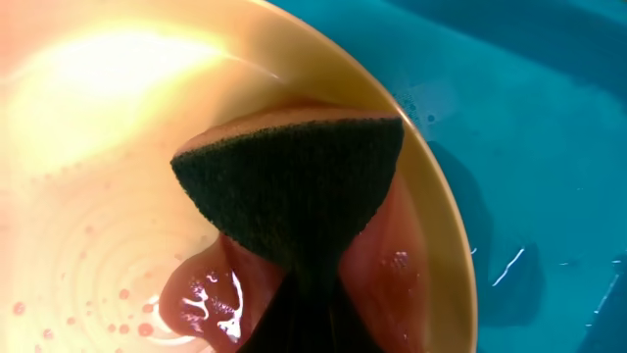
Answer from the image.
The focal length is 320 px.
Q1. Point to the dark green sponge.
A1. (293, 186)

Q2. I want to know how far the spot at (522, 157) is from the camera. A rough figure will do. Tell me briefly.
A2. The spot at (522, 157) has a depth from the camera of 10 centimetres.

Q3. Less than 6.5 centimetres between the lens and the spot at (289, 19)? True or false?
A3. false

